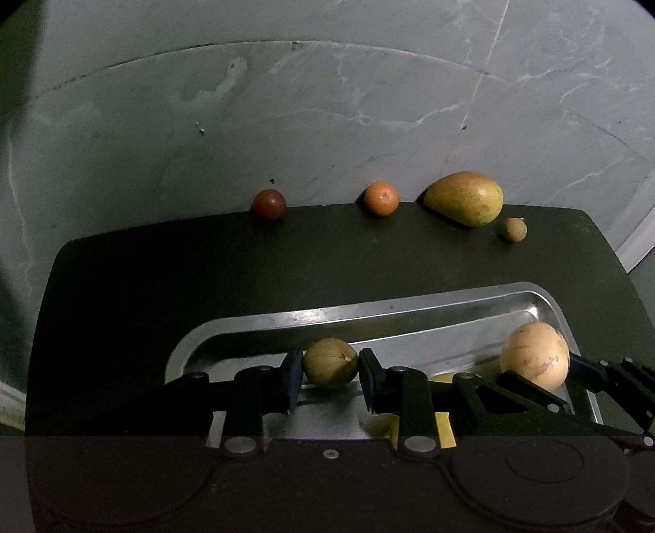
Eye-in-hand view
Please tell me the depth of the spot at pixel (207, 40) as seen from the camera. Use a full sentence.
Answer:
The z-distance from the camera to the spot at pixel (207, 40) is 13.0 centimetres.
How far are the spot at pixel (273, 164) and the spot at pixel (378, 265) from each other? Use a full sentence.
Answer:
Going straight from the spot at pixel (273, 164) to the spot at pixel (378, 265) covers 11.9 centimetres.
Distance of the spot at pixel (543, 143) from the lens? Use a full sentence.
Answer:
The spot at pixel (543, 143) has a depth from the camera of 25.1 centimetres.
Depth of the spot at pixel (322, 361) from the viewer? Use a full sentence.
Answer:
Seen from the camera, the spot at pixel (322, 361) lies at a depth of 14.2 centimetres.
